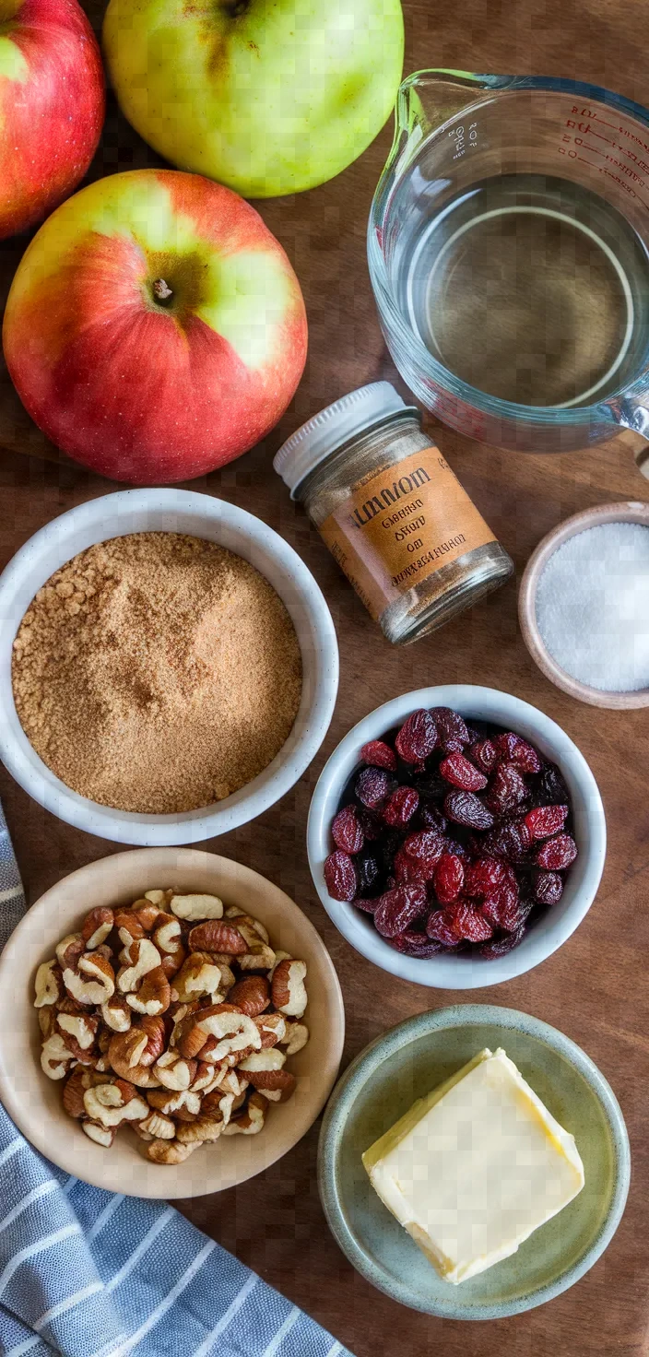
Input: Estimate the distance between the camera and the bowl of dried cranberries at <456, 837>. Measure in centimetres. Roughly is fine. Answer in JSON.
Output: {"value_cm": 53}
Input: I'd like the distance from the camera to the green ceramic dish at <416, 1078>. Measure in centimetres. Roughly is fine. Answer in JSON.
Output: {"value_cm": 53}
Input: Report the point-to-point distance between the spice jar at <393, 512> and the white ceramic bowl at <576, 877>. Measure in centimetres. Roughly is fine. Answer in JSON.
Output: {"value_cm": 12}
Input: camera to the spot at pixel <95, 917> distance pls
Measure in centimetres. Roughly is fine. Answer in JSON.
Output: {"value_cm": 53}
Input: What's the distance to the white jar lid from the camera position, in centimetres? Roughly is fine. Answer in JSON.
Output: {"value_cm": 53}
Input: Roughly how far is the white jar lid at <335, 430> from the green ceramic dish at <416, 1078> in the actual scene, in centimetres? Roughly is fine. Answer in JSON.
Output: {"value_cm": 20}
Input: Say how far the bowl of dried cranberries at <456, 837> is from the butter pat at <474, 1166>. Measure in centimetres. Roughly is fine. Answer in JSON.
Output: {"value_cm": 10}
